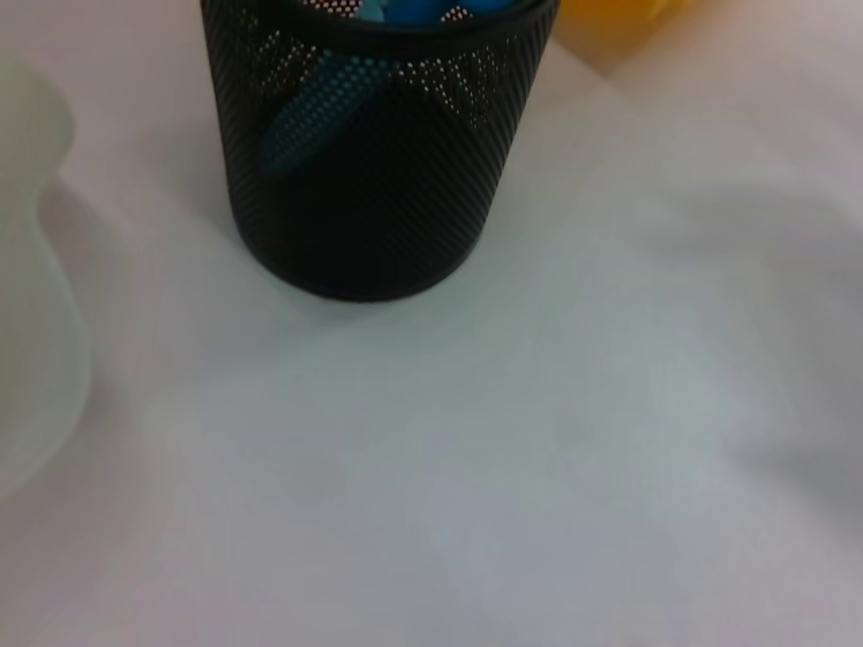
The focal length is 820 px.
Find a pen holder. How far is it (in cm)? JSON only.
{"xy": [370, 131], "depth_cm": 17.8}
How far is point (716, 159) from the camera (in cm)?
27.8
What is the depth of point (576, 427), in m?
0.229
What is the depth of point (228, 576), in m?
0.201
